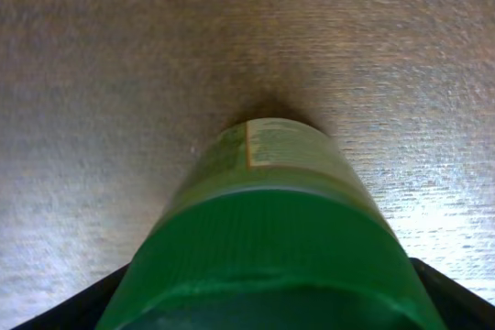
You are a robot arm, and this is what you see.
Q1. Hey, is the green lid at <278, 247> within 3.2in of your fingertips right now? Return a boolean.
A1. True

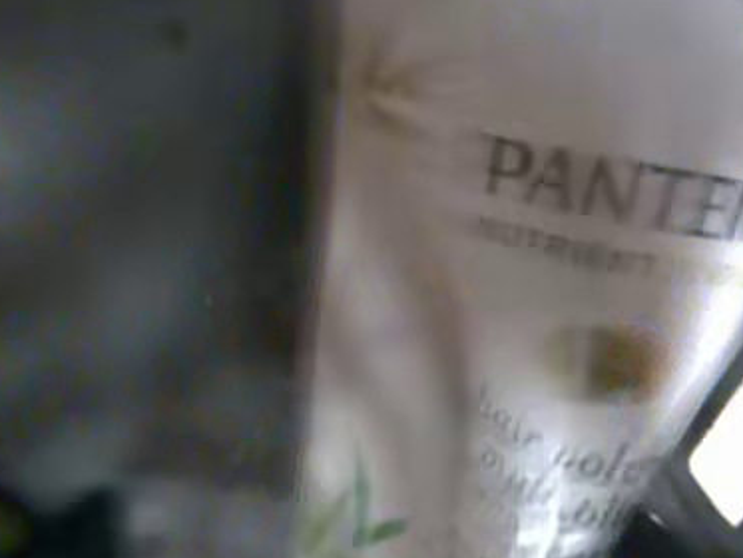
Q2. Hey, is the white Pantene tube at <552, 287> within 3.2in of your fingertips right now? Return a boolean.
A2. True

